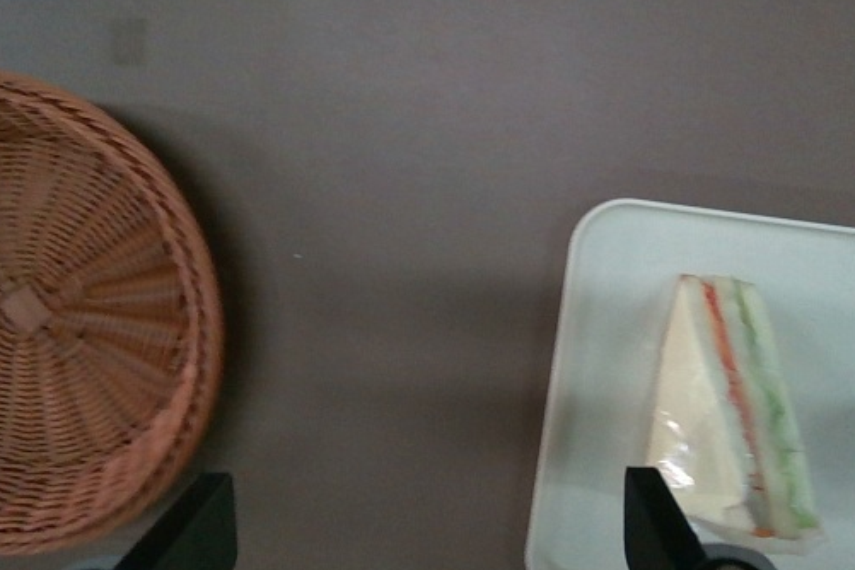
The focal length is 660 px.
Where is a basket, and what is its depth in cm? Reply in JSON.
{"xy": [72, 313], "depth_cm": 42.9}
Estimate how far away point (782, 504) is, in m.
0.295
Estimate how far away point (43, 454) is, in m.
0.440
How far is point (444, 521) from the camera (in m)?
0.437
